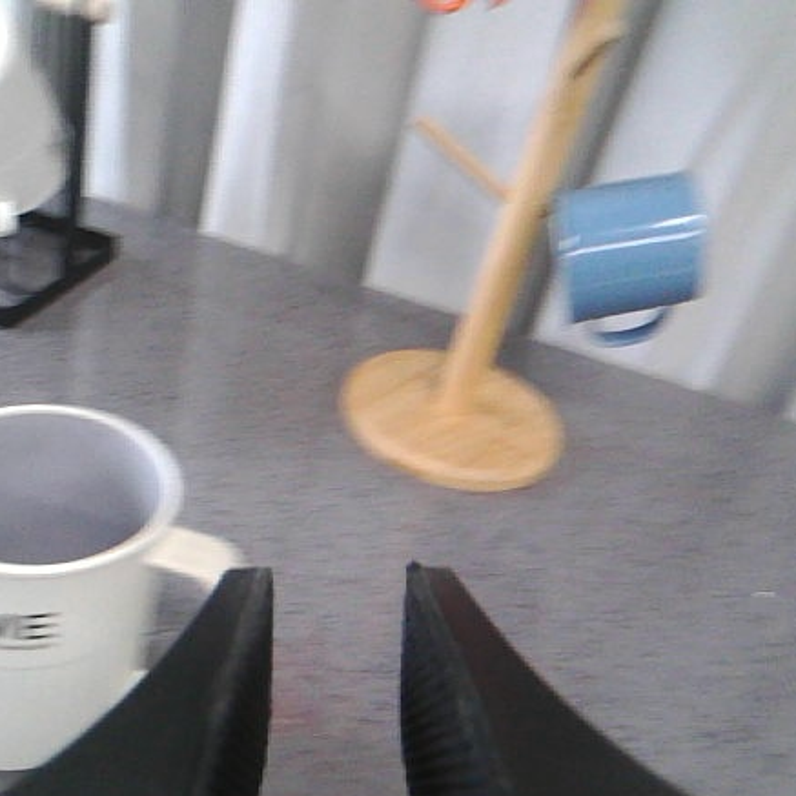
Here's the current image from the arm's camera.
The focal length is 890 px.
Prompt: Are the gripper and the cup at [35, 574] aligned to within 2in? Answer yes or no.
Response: no

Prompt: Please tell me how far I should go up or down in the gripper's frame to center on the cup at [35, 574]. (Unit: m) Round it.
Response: 0.06m down

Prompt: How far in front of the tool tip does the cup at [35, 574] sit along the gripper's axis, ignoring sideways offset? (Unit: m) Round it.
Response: 0.12m

